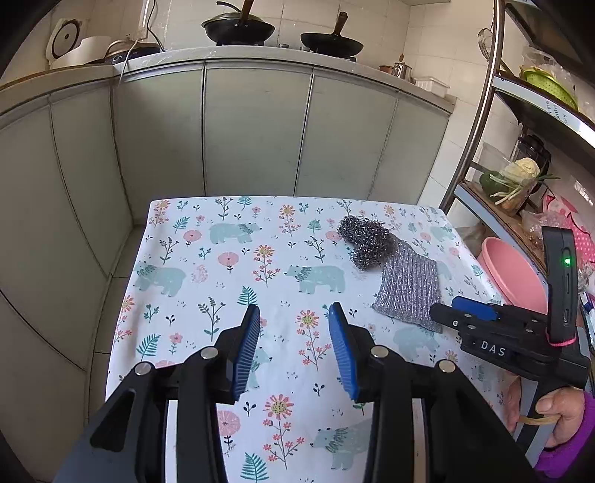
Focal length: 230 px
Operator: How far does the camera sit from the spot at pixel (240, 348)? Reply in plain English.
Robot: It's about 0.084 m away.
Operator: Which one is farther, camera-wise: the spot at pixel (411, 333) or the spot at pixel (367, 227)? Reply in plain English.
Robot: The spot at pixel (367, 227) is the farther one.
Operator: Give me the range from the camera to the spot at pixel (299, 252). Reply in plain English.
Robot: Its depth is about 0.267 m.
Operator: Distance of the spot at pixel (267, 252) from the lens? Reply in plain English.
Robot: The spot at pixel (267, 252) sits about 0.261 m away.
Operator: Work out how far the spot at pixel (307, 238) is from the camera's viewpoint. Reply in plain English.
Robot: 0.288 m.
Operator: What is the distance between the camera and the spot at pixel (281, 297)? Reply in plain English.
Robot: About 0.219 m.
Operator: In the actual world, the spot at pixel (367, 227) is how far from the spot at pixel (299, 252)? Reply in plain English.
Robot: It's about 0.085 m.
